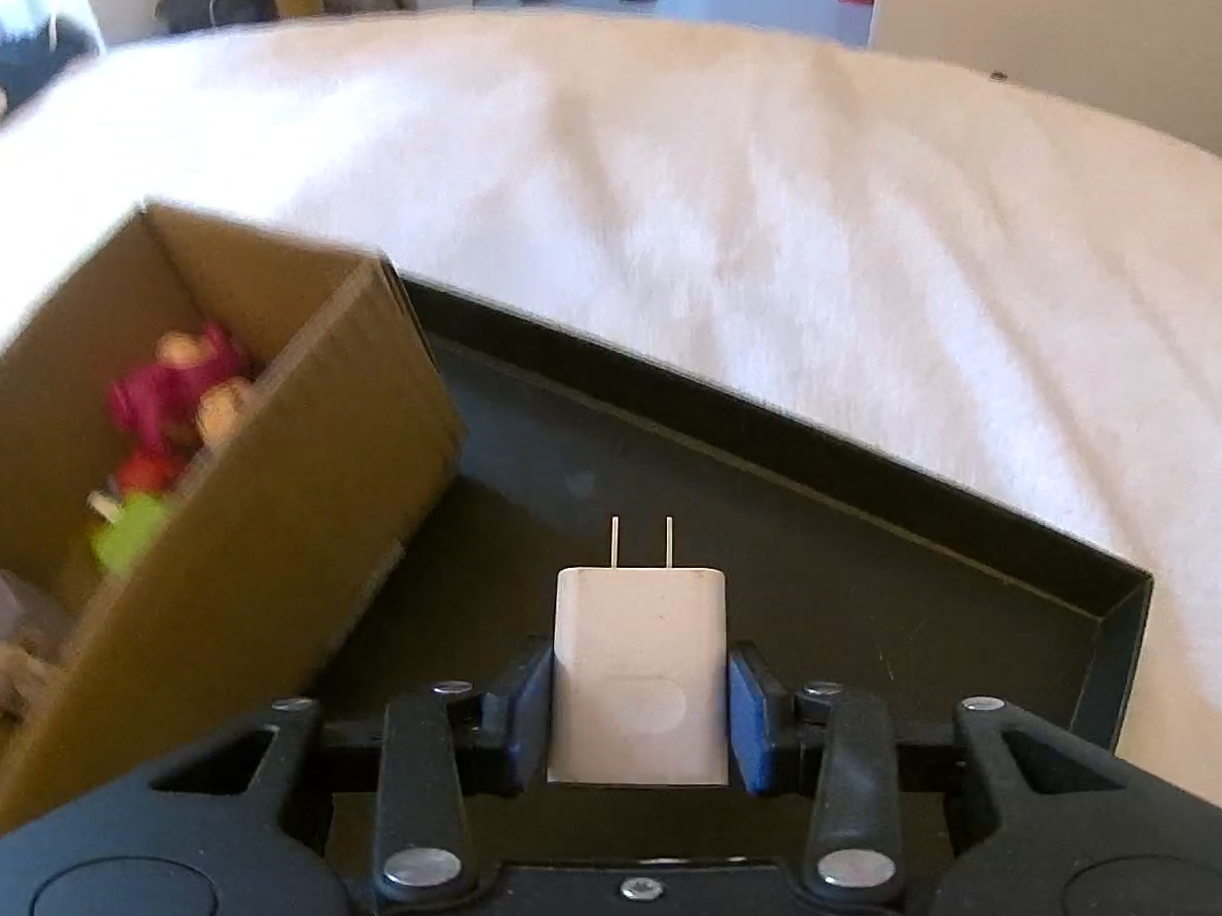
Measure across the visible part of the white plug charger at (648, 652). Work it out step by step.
Actual size: about 3.1 cm
Opposite edges: (554, 649), (727, 655)
Size in the image = sqrt((727 - 554)^2 + (655 - 649)^2) = 173 px
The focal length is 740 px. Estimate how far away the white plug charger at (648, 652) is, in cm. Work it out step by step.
Distance = focal length * actual size / size in the image = 740 * 3.1 / 173 = 13.3 cm
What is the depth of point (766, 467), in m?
0.27
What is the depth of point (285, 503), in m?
0.19
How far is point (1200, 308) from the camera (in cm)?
32.0
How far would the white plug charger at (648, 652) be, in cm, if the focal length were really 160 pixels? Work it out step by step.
Distance = focal length * actual size / size in the image = 160 * 3.1 / 173 = 2.9 cm
